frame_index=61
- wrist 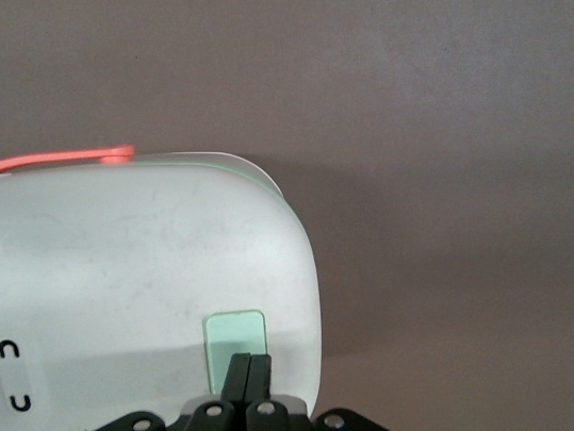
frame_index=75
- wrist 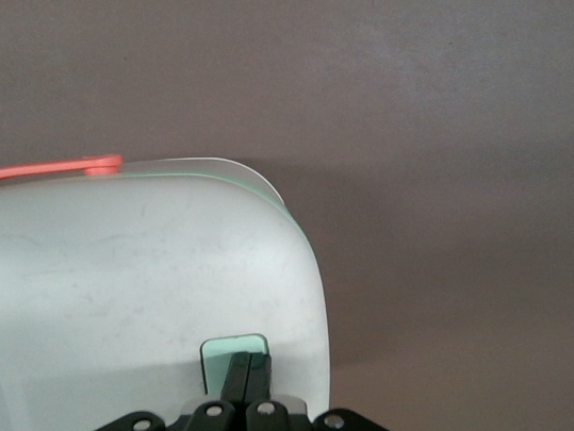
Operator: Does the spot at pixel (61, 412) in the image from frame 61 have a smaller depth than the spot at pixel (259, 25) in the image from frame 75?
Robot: yep
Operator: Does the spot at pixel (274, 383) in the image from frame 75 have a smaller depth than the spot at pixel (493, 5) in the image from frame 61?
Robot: yep
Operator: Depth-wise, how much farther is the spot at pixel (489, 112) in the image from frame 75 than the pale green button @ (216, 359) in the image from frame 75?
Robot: 6.7 inches
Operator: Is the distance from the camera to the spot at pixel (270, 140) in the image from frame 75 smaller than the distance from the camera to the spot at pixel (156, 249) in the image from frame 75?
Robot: nope
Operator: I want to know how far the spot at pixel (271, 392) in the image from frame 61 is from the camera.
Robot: 4.7 inches
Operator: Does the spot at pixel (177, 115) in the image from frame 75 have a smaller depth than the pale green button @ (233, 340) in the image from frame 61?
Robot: nope
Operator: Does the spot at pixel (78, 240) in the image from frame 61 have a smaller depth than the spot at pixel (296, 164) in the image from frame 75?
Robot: yep
